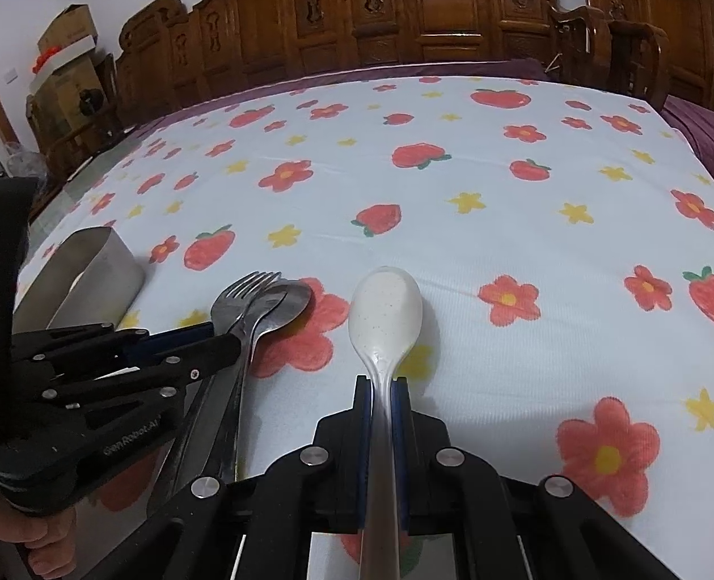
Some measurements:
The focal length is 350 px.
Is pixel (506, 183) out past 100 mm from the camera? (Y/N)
Y.
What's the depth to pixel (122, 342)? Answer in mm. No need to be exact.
152 mm.
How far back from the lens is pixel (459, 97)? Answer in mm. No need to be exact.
388 mm.
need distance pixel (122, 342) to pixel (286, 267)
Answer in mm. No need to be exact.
117 mm.
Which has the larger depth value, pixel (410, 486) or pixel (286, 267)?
Pixel (286, 267).
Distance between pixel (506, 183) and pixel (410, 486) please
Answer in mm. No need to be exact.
240 mm.
